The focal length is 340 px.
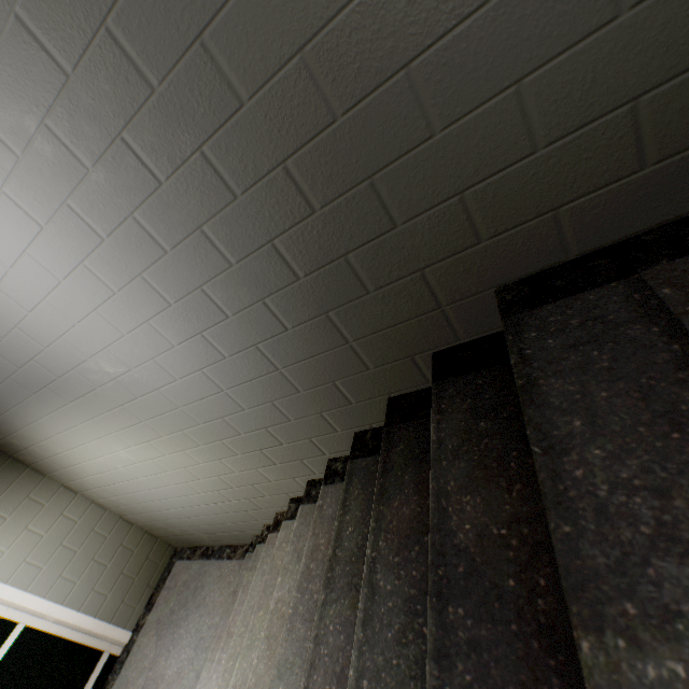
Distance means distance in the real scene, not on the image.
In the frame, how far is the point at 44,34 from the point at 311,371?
4.37 feet

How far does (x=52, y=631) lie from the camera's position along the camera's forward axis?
10.1 ft

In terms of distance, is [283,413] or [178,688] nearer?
[283,413]

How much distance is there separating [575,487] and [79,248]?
1780 mm

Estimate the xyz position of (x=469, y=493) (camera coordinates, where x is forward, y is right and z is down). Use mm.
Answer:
(875, 319, 379)

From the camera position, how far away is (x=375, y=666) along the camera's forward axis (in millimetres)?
874

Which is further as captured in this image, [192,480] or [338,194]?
[192,480]

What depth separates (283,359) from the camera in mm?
1562

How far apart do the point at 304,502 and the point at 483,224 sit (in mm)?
1874

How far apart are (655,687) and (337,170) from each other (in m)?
1.15

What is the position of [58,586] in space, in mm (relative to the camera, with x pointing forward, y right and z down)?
(3090, -2564, 2168)

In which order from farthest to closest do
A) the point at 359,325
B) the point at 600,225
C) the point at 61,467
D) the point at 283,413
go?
the point at 61,467, the point at 283,413, the point at 359,325, the point at 600,225

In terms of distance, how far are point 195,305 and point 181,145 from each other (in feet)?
2.02

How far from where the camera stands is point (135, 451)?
2523 millimetres

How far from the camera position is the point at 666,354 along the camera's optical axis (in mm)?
672

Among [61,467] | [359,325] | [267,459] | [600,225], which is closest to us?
[600,225]

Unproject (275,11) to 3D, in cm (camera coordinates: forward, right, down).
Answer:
(80, -16, -78)

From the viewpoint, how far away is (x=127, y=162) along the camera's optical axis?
111 centimetres

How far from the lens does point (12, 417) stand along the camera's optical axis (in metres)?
2.57

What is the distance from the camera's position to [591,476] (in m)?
0.60

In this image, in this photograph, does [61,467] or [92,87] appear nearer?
[92,87]

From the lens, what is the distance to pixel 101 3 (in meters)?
0.86

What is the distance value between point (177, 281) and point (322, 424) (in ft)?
3.23
